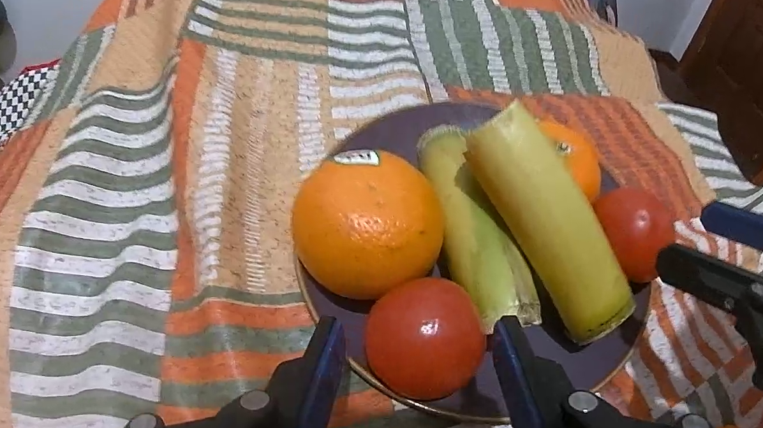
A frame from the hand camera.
Q: The dark round plate @ column 591, row 363 doesn't move. Which way, right or left, does the red fruit @ column 425, row 343 need to travel in the image to reach it?
Options: right | left
A: right
Q: Is the red fruit @ column 425, row 343 wider than 10 centimetres in width?
Options: No | Yes
A: No
Q: left or right: which way does the patchwork cloth @ column 113, row 271 go to reach the dark round plate @ column 591, row 363?
Options: left | right
A: right
Q: quick one: in the image, would the patchwork cloth @ column 113, row 271 go down or up to get to the red fruit @ column 425, row 343?
Options: up | down
A: down
Q: With the patchwork cloth @ column 113, row 271 as the fixed target, is the dark round plate @ column 591, row 363 moved down or up in the image?
Options: up | down
A: up
